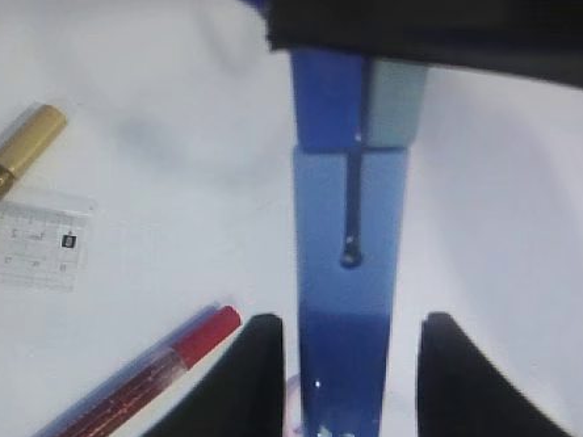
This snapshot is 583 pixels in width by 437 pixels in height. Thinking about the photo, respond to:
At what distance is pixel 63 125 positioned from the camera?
0.281 metres

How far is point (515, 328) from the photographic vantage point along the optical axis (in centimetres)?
42.2

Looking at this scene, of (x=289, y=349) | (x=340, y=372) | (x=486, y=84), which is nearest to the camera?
(x=340, y=372)

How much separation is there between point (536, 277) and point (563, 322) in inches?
1.65

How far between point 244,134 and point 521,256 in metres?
0.219

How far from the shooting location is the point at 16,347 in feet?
0.879

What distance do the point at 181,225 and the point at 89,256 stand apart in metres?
0.043

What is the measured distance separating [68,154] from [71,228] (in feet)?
0.112

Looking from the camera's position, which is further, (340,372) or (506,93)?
(506,93)

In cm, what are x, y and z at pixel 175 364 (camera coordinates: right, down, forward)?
(-5.0, 6.3, 29.0)

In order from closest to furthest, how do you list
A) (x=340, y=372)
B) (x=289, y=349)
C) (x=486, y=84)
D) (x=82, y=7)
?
1. (x=340, y=372)
2. (x=82, y=7)
3. (x=289, y=349)
4. (x=486, y=84)

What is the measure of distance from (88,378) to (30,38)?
145mm

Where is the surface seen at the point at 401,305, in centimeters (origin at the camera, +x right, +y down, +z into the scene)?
(6.3, 5.0, 37.3)

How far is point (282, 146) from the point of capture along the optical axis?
34.3 centimetres

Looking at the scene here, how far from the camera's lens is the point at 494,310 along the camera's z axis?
0.413 meters

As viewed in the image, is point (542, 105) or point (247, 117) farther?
point (542, 105)

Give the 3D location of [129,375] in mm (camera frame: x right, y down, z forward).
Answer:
(-69, 67, 288)

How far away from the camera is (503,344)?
1.358 ft

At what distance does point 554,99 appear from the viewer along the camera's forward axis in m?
0.475

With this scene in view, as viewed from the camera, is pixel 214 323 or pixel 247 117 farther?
pixel 247 117

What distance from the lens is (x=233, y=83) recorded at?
0.332 metres

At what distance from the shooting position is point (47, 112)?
0.904 feet

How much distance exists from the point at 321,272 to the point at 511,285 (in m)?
0.355
